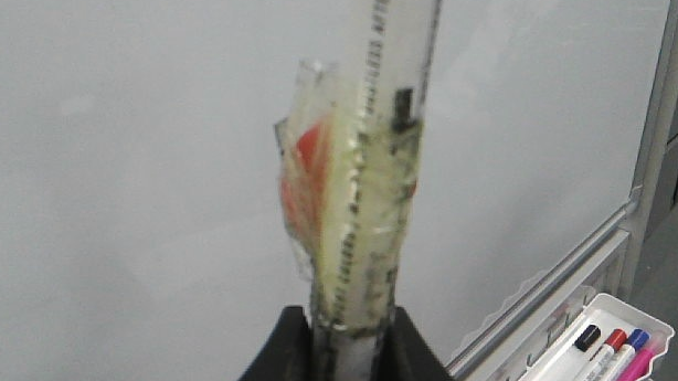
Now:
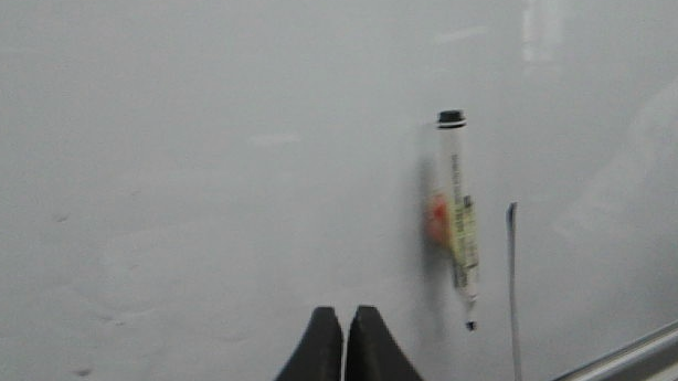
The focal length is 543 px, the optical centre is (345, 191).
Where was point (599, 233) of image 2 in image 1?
[449, 246]
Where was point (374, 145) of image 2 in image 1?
[112, 279]
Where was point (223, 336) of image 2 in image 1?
out of view
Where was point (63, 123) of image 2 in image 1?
out of view
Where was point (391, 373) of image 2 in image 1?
on the gripper
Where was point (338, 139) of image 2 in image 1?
[38, 298]
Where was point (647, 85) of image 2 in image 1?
[501, 66]
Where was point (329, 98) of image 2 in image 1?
[0, 249]
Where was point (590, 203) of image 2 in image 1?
[438, 221]
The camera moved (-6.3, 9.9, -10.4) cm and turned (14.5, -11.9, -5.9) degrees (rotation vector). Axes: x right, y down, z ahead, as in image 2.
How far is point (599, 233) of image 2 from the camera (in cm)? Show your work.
Match in image 1: (449, 246)
Lens distortion: small
With the camera's turn undone = (449, 246) rotated by (-14.5, 11.9, 5.9) degrees = (569, 419)
Shift in y = 419 - 233 = 186 px
Pixels from centre = 419 - 191 = 228 px
Depth = (focal length · move down - pixels from centre · move ahead) / shift = (543 · 9.9 - 228 · (-10.4)) / 186 = (5375.7 - (-2371.2)) / 186 = 7746.9 / 186 = 41.6 cm
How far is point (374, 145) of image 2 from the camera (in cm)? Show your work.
Match in image 1: (112, 279)
Lens distortion: small
With the camera's turn undone = (112, 279) rotated by (-14.5, 11.9, 5.9) degrees = (211, 398)
Shift in y = 398 - 145 = 253 px
Pixels from centre = 398 - 191 = 207 px
Depth = (focal length · move down - pixels from centre · move ahead) / shift = (543 · 9.9 - 207 · (-10.4)) / 253 = (5375.7 - (-2152.8)) / 253 = 7528.5 / 253 = 29.8 cm
